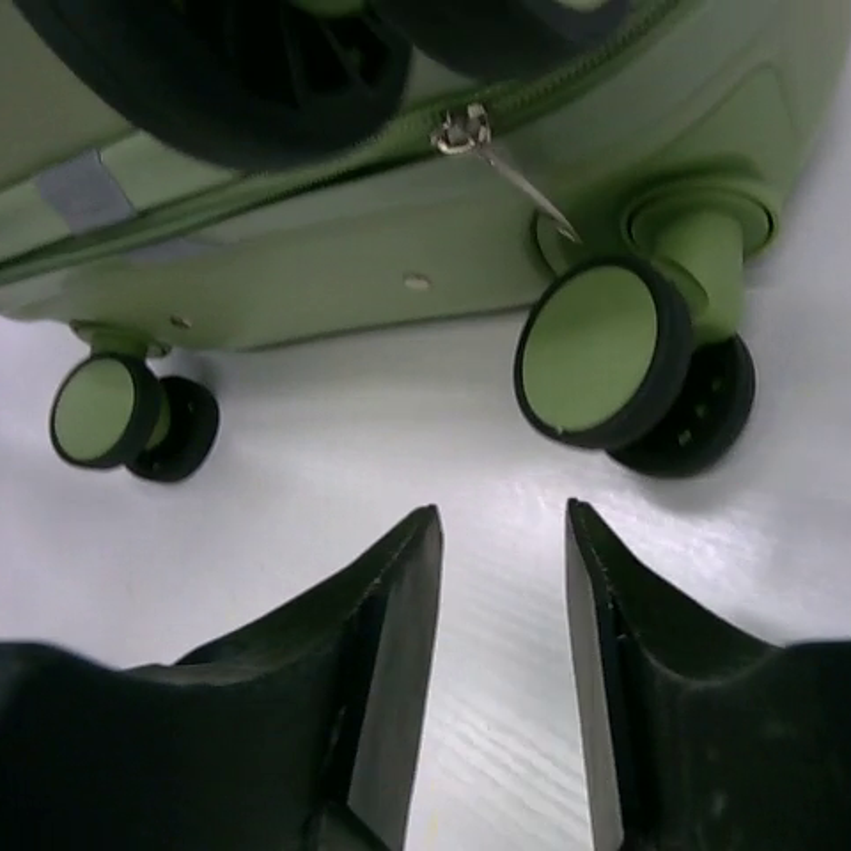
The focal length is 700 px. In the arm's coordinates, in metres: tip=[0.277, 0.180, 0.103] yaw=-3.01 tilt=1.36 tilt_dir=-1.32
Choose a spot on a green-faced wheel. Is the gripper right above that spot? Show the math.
Green-faced wheel: at (603, 350)
Where the gripper would land: (643, 595)
Gap right in the picture ≈ 0.021 m, ignoring height (the point only appears left of the landing spot because of the viewpoint)
Gap up in the picture ≈ 0.044 m
Picture right, in the arm's axes = (cos(yaw), sin(yaw)) = (cos(-3.01), sin(-3.01)) = (-0.991, -0.131)
Picture up, in the arm's axes = (-sin(yaw), cos(yaw)) = (0.131, -0.991)
Move = gap right × picture right + gap up × picture up = 0.021 × (-0.991, -0.131) + 0.044 × (0.131, -0.991) = (-0.015, -0.046) m
New position = tip + move = (0.277, 0.180) + (-0.015, -0.046) = (0.262, 0.134) m
Distance to move = √((-0.015)² + (-0.046)²) = 0.048 m
Lined up (within 0.02 m)? 0.048 ≥ 0.02, so no
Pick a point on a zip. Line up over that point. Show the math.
Zip: at (406, 142)
Where the gripper would land: (643, 595)
Gap right in the picture ≈ 0.000 m
Gap up in the picture ≈ 0.075 m
Picture right, in the arm's axes = (cos(yaw), sin(yaw)) = (cos(-3.01), sin(-3.01)) = (-0.991, -0.131)
Picture up, in the arm's axes = (-sin(yaw), cos(yaw)) = (0.131, -0.991)
Move = gap right × picture right + gap up × picture up = 0.000 × (-0.991, -0.131) + 0.075 × (0.131, -0.991) = (0.010, -0.074) m
New position = tip + move = (0.277, 0.180) + (0.010, -0.074) = (0.287, 0.106) m
Distance to move = √(0.010² + (-0.074)²) = 0.075 m
Lined up before moving (within 0.02 m)? 0.075 ≥ 0.02, so no
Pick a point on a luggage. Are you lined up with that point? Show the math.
Luggage: at (564, 187)
Where the gripper would land: (643, 595)
Gap right in the picture ≈ 0.023 m, ignoring height (the point only appears left of the landing spot because of the viewpoint)
Gap up in the picture ≈ 0.075 m
Picture right, in the arm's axes = (cos(yaw), sin(yaw)) = (cos(-3.01), sin(-3.01)) = (-0.991, -0.131)
Picture up, in the arm's axes = (-sin(yaw), cos(yaw)) = (0.131, -0.991)
Move = gap right × picture right + gap up × picture up = 0.023 × (-0.991, -0.131) + 0.075 × (0.131, -0.991) = (-0.013, -0.077) m
New position = tip + move = (0.277, 0.180) + (-0.013, -0.077) = (0.264, 0.103) m
Distance to move = √((-0.013)² + (-0.077)²) = 0.078 m
Lined up (within 0.02 m)? 0.078 ≥ 0.02, so no
